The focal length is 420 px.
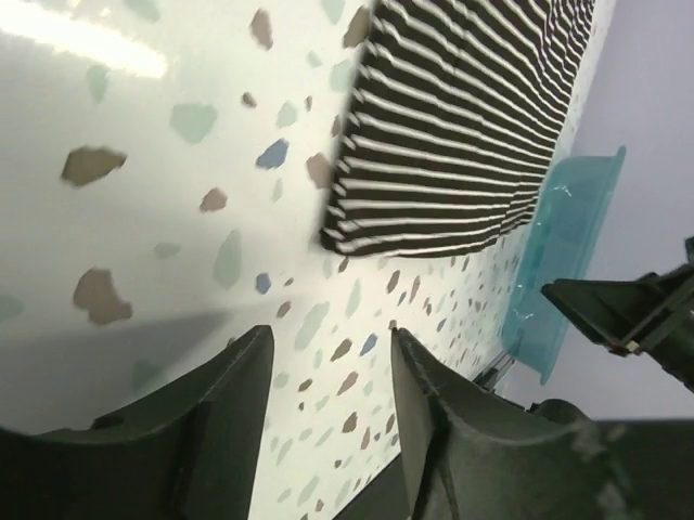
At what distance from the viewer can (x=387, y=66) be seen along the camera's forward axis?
189mm

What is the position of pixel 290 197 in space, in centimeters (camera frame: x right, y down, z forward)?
(-2.5, -2.6, 16.5)

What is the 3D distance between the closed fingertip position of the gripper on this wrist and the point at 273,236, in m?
0.044

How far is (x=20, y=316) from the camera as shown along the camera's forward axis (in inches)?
3.86

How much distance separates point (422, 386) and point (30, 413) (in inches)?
3.90

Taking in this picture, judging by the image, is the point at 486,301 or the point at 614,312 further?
the point at 486,301

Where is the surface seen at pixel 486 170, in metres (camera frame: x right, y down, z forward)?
(0.106, -0.075, 0.338)

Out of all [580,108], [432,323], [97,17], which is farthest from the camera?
[580,108]

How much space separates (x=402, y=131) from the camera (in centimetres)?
21.6

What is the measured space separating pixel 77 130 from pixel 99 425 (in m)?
0.068

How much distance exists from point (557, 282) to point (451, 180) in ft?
0.682

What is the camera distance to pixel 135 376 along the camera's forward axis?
129 millimetres

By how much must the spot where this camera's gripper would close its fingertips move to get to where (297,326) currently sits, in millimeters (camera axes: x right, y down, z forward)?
(-18, 5, 46)

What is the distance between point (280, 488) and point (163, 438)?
0.619 feet

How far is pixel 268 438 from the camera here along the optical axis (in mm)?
200

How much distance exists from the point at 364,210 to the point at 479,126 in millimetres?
139

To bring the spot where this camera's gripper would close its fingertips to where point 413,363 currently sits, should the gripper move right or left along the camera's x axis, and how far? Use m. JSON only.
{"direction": "right", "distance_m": 0.023}

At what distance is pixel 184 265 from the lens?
0.436 ft

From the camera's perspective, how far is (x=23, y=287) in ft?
0.318

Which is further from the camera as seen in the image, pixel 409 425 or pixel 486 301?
pixel 486 301

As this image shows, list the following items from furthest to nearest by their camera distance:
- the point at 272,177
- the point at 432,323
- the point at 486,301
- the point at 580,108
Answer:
the point at 580,108, the point at 486,301, the point at 432,323, the point at 272,177

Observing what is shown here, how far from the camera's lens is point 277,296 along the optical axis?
6.89 inches

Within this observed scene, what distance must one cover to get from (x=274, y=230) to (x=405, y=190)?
9.8 centimetres

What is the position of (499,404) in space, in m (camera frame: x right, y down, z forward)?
(0.028, 0.027, 0.081)

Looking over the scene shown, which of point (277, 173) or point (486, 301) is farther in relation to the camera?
point (486, 301)

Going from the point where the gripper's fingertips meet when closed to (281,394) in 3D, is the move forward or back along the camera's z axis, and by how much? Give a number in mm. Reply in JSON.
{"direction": "forward", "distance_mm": 51}

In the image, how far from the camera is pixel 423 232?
0.904 feet
